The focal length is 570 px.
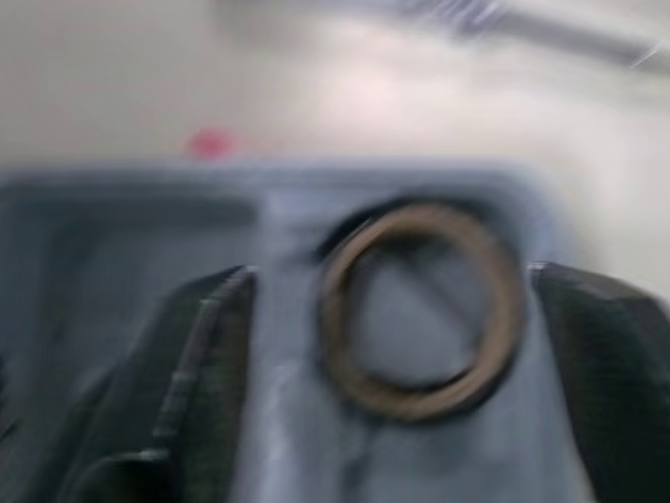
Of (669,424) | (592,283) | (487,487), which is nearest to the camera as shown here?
(669,424)

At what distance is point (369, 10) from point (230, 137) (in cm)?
4.8

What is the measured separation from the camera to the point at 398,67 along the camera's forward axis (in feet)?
0.470

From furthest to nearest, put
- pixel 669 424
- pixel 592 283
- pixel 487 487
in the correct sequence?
pixel 487 487 → pixel 592 283 → pixel 669 424

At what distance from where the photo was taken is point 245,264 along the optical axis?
0.127 m

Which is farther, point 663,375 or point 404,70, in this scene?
point 404,70

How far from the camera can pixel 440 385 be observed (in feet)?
0.379

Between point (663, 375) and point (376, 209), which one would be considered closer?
point (663, 375)

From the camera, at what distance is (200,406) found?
6.7cm

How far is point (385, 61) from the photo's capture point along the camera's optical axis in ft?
0.471

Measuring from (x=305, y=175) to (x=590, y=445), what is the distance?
74mm

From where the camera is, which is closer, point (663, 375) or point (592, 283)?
point (663, 375)

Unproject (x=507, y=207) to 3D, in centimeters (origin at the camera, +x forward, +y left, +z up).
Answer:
(12.3, -3.7, 0.9)

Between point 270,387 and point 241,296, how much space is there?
2.4cm

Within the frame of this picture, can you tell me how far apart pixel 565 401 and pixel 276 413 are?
0.056m

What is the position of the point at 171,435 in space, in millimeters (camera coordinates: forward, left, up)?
(61, 18, -20)

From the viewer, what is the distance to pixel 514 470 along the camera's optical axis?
11.5cm

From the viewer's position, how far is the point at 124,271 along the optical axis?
0.418 feet

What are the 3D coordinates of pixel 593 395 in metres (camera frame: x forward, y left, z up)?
(0.077, -0.035, -0.020)

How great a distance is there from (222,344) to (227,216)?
5.5 centimetres

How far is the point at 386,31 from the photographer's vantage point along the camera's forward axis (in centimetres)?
14.4

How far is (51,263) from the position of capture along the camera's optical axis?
0.126 meters

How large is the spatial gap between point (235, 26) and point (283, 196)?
5.4cm
